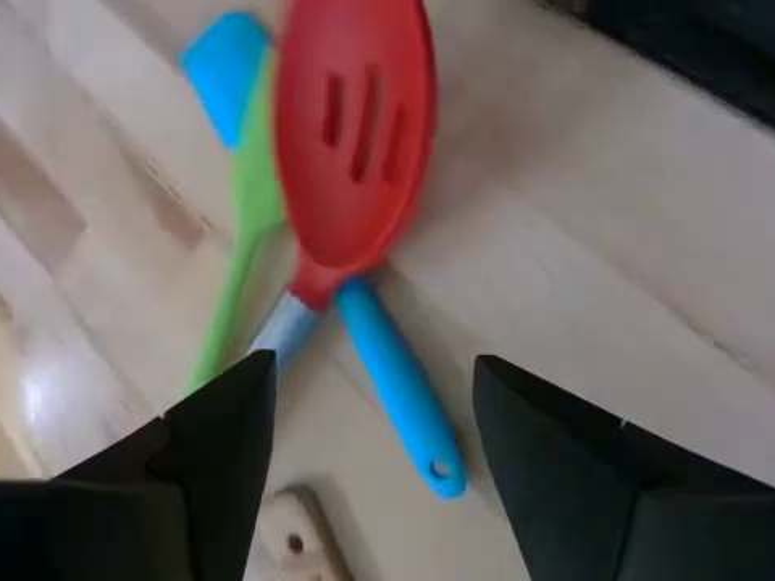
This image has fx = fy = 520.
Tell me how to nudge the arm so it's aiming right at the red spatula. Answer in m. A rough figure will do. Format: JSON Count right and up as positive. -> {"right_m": 0.00, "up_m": 0.07}
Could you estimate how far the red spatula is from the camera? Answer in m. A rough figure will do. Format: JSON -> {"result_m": 0.15}
